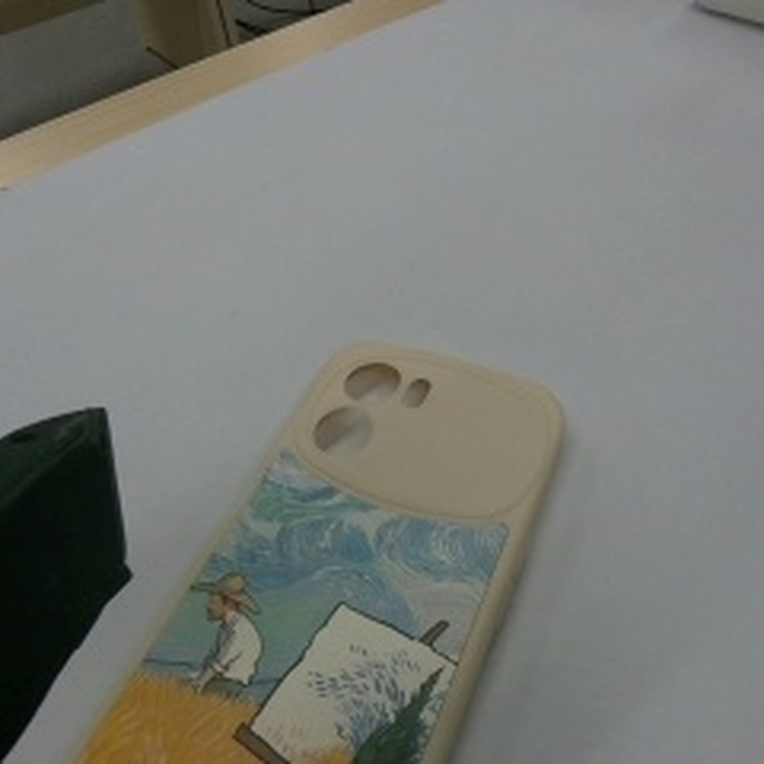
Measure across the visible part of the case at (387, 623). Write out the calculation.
Real span ≈ 8.3 cm
Opposite edges: (226, 522), (477, 680)
Apparent span = √((477 − 226)² + (680 − 522)²) = 297 px
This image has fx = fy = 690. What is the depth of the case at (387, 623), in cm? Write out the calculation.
Depth = focal length × real span / apparent span = 690 × 8.3 / 297 = 19.3 cm
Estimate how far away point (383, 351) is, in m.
0.25
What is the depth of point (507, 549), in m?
0.19
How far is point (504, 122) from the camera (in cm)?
35.1
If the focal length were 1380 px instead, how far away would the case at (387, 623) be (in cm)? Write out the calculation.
Depth = focal length × real span / apparent span = 1380 × 8.3 / 297 = 38.6 cm
